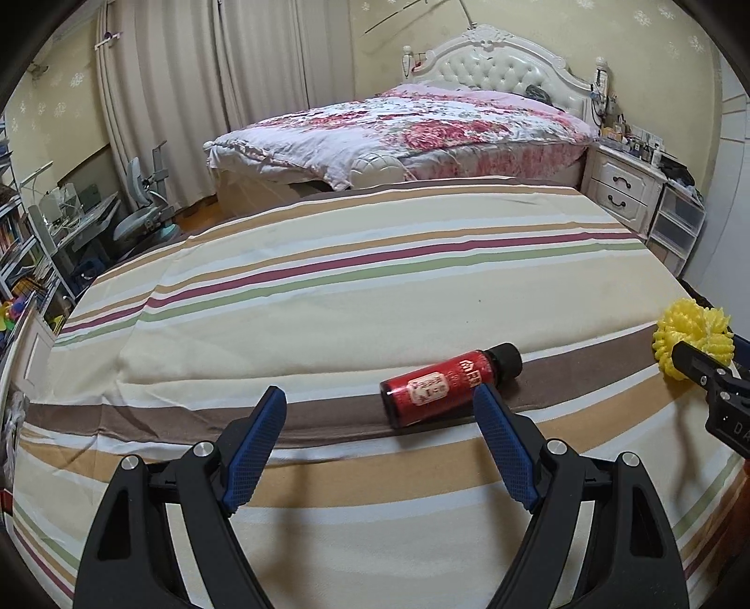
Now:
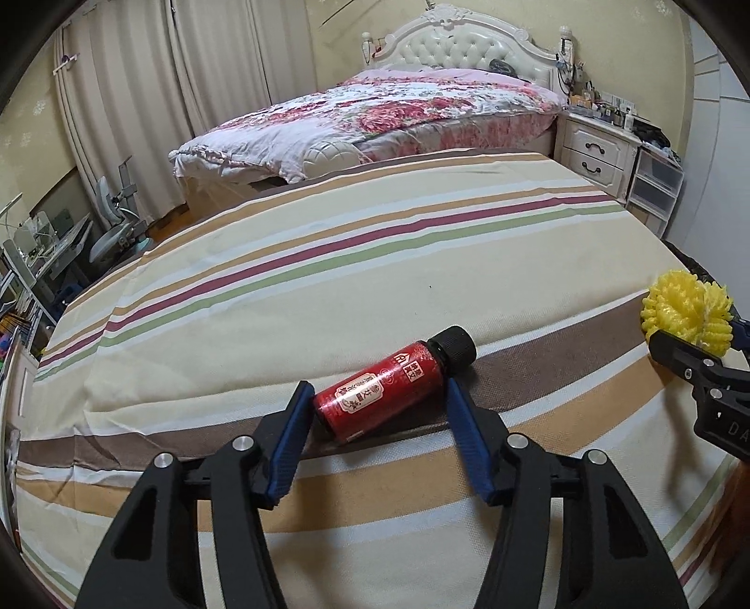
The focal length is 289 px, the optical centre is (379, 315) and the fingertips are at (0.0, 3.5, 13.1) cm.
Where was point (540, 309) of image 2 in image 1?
[570, 328]
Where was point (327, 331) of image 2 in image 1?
[389, 330]
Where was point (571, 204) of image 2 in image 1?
[599, 240]
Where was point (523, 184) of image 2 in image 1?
[558, 217]
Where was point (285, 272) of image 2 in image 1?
[346, 273]
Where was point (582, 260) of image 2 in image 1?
[607, 290]
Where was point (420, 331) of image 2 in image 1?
[471, 338]
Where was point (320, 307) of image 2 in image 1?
[382, 308]
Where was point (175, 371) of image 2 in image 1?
[229, 351]
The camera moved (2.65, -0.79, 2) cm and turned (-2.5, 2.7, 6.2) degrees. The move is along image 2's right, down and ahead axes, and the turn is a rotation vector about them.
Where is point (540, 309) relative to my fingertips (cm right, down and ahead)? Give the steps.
Match in image 1: (570, 328)
Lens distortion: too large to triangulate
Depth by eye ≈ 14.5 cm
Right of the camera ≈ 9.1 cm
Down from the camera ≈ -0.3 cm
Offset = (right, down, depth) - fingertips = (9.1, -0.3, 14.5) - (0.0, 3.5, 13.1) = (9.1, -3.8, 1.4) cm
Would closing now pinch that exact spot? no
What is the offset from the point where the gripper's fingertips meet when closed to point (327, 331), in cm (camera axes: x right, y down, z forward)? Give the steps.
Match in image 1: (389, 330)
Lens distortion: small
Corrected for the turn = (389, 330) rotated by (2.5, -2.7, -6.2) degrees = (376, 317)
Disparity in x = 376 - 327 = 49 px
Pixels from centre = 376 - 379 = -3 px
Depth = (focal length × move right - pixels from centre × move ahead) / disparity = (289 × 2.65 - (-3) × 2) / 49 = (765.85 - (-6)) / 49 = 771.85 / 49 = 15.8 cm
Right of the camera = (x - centre x) × depth / focal length = (327 - 379) × 15.8 / 289 = -2.8 cm
Down from the camera = (y - centre y) × depth / focal length = (331 - 315) × 15.8 / 289 = 0.9 cm
Offset = (right, down, depth) - fingertips = (-2.8, 0.9, 15.8) - (0.0, 3.5, 13.1) = (-2.8, -2.6, 2.7) cm
Would closing now pinch that exact spot? no
